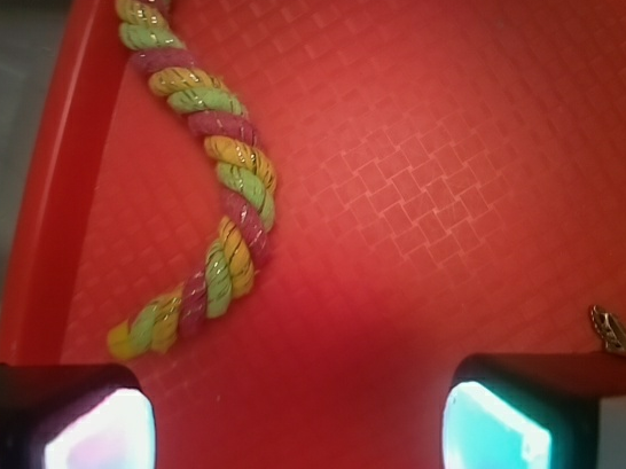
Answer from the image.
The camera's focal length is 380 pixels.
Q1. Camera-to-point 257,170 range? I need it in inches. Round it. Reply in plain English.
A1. Roughly 6 inches.

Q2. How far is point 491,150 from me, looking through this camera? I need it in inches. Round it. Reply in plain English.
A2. Maybe 6 inches.

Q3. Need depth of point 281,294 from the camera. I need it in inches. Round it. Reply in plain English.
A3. Maybe 6 inches.

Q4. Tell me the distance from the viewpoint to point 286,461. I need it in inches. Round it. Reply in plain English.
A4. Point 286,461 sits about 6 inches away.

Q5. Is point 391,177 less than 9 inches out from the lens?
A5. yep

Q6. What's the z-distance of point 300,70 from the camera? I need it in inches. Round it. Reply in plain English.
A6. Approximately 6 inches.

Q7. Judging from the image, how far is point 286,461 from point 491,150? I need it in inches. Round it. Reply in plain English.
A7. They're about 6 inches apart.

